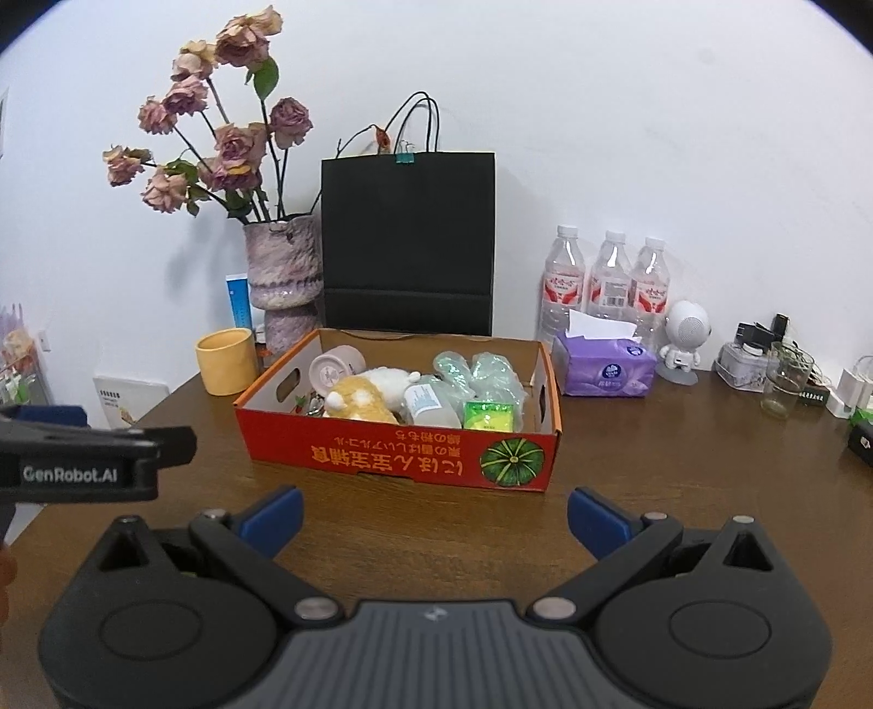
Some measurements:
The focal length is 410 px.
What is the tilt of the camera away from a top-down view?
67 degrees

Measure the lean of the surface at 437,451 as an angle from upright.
4 degrees

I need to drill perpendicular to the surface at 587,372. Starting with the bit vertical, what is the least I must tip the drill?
89 degrees

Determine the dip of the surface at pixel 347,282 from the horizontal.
88 degrees

